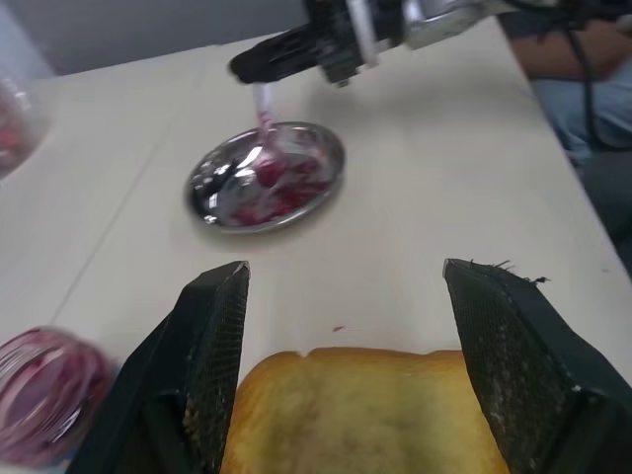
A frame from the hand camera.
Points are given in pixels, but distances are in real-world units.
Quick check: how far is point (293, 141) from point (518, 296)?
Close to 29.6 cm.
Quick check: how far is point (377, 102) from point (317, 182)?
Close to 12.6 cm.
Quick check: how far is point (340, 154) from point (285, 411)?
Close to 19.9 cm.
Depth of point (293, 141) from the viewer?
The camera is 34.7 cm from point (293, 141).
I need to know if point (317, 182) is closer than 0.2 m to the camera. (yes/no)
no
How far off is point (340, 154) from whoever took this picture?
It's about 31.2 cm away.
